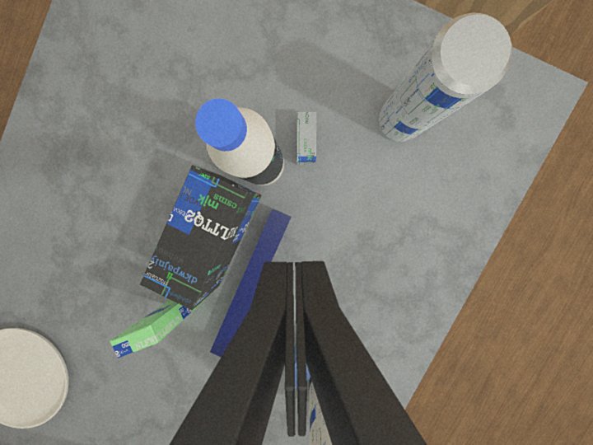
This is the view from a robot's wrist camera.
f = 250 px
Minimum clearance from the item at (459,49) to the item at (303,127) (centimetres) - 7.4 centimetres
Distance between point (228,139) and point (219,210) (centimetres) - 9.4 centimetres
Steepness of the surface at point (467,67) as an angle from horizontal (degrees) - 0°
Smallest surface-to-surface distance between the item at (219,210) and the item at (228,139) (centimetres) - 0.8 centimetres
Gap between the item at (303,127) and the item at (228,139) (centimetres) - 1.6 centimetres
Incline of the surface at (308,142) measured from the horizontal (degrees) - 0°
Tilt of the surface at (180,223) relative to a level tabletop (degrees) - 0°
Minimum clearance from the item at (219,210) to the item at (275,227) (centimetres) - 2.2 centimetres
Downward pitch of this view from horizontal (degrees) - 85°
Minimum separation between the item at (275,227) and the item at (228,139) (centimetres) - 3.1 centimetres
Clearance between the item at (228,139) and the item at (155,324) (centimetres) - 14.9 centimetres
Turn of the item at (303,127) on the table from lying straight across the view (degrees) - 89°
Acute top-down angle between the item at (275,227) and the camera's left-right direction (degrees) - 66°
